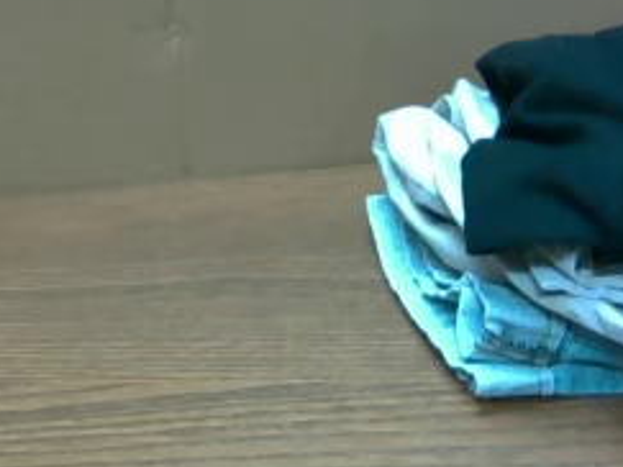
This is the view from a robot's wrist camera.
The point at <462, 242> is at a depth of 0.423 metres.
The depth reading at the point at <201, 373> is 0.425 metres.
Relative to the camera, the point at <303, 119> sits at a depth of 0.620 metres.
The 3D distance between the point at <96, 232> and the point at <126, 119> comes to 0.096 metres.
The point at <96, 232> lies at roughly 0.577 metres from the camera.
